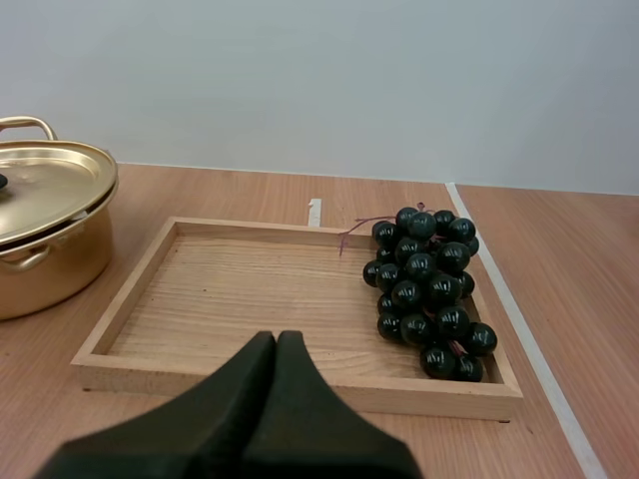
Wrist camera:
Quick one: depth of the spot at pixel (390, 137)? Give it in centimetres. 45 centimetres
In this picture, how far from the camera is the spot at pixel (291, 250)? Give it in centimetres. 34 centimetres
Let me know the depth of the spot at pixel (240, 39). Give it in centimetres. 39 centimetres
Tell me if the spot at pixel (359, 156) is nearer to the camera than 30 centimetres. nope
